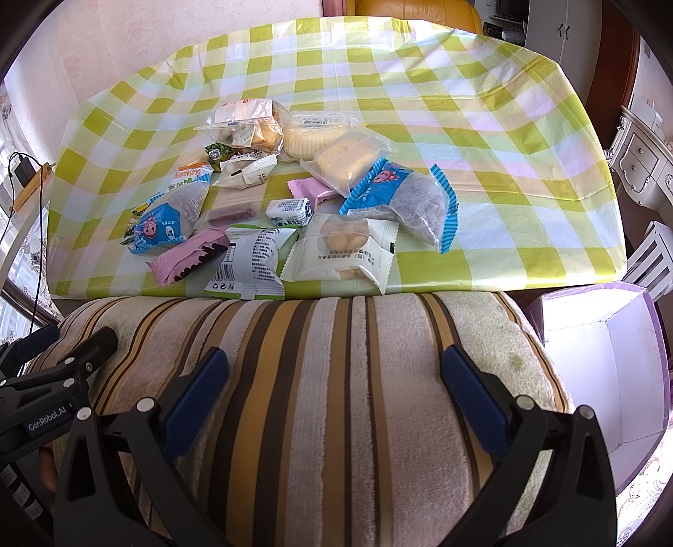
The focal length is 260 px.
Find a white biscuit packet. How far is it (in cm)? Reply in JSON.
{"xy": [337, 248], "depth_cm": 17.8}
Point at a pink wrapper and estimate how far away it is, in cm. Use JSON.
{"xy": [173, 264], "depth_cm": 16.3}
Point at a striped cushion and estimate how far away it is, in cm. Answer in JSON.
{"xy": [332, 435], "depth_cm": 8.1}
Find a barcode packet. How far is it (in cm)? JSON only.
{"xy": [246, 272], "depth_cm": 16.8}
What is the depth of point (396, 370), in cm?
10.5
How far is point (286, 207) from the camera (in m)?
0.196
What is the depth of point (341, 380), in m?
0.102
